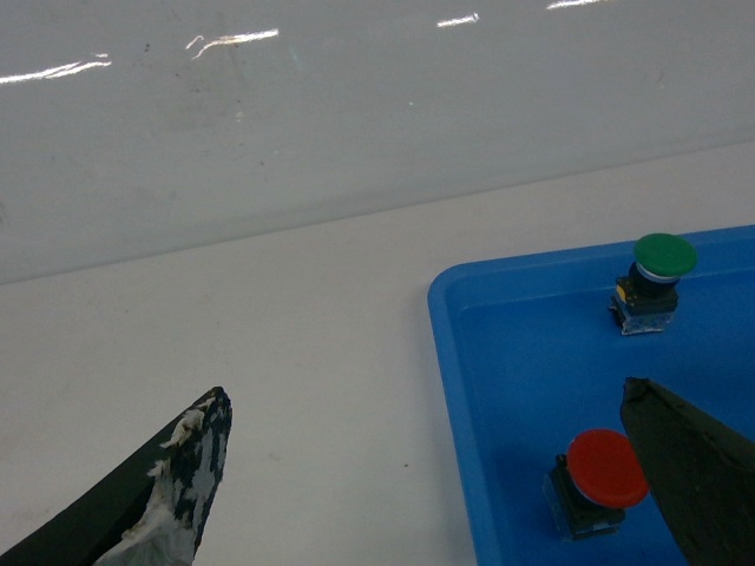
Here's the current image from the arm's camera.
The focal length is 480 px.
Specify the displacement of the fingertips to the red button at column 602, row 460, resolved along the gripper's left-right, up-down and forward-back axes.
a: left: 3.7 in, up: 4.4 in, forward: 3.1 in b: left: 3.7 in, down: 4.4 in, forward: 3.1 in c: right: 3.7 in, down: 4.4 in, forward: 3.1 in d: right: 3.7 in, up: 4.4 in, forward: 3.1 in
c
What's the forward offset of the green-capped button at column 664, row 254 from the fingertips along the tool axis?
a: 8.1 in b: 11.6 in
a
Is the gripper currently to the right of the green-capped button at column 664, row 254, so that it must move left?
a: No b: Yes
a
